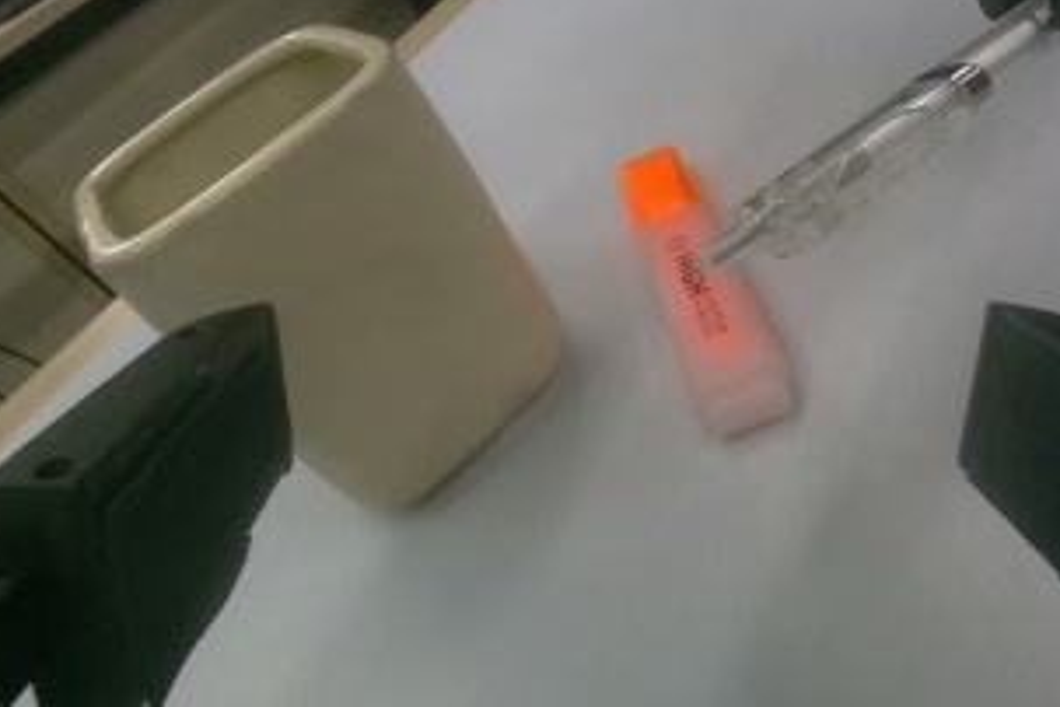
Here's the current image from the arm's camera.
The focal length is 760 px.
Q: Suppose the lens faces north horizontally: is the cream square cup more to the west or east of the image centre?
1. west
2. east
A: 1. west
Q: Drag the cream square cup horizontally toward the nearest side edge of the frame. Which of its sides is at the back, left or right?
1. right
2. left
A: 1. right
